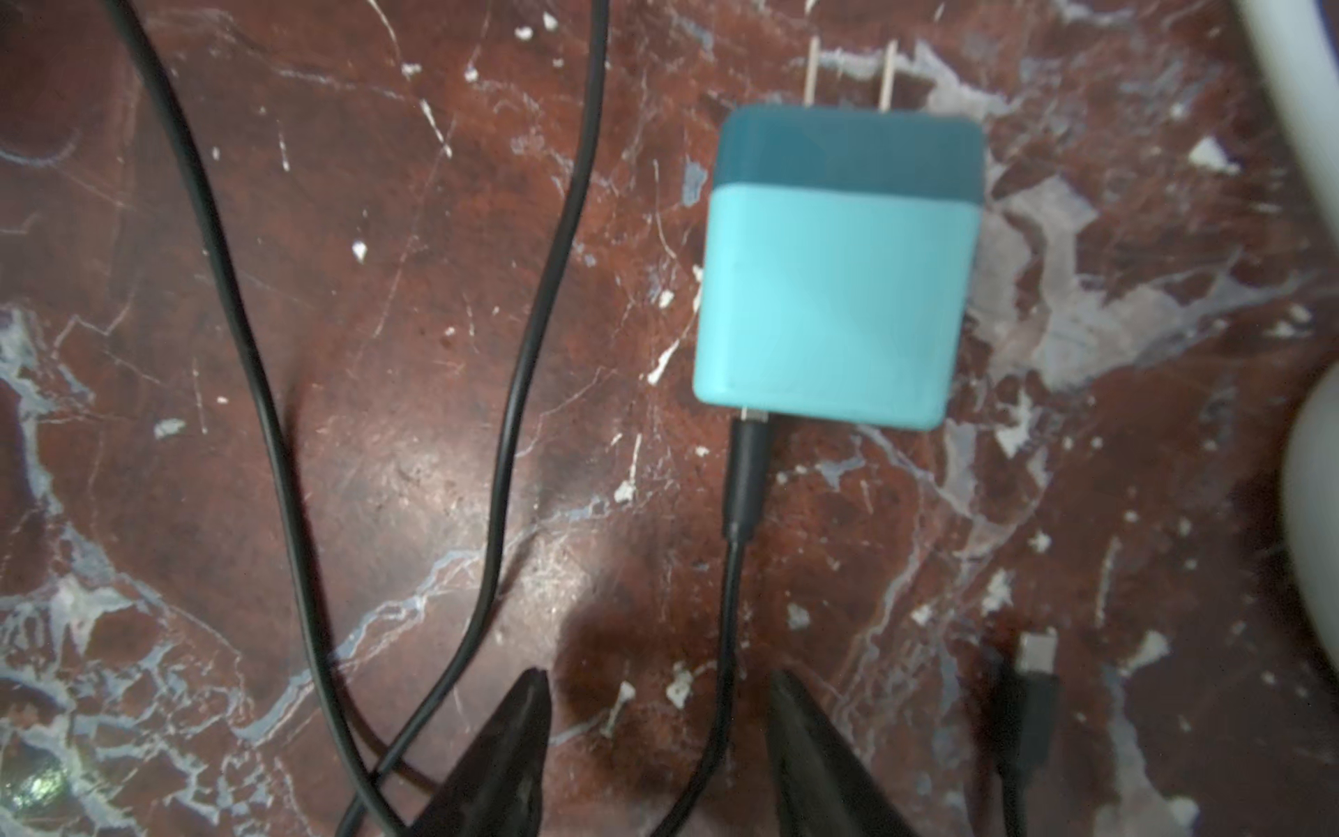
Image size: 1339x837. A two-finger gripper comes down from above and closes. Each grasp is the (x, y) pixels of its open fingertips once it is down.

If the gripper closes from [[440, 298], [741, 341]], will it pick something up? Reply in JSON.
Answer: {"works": false, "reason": "finger_hits_object"}

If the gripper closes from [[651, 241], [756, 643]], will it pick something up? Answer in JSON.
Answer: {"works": false, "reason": "slips"}

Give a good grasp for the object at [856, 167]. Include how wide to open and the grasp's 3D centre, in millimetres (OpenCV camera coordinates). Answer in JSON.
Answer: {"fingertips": [[640, 362], [971, 409]], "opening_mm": 65, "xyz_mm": [29, -7, 93]}

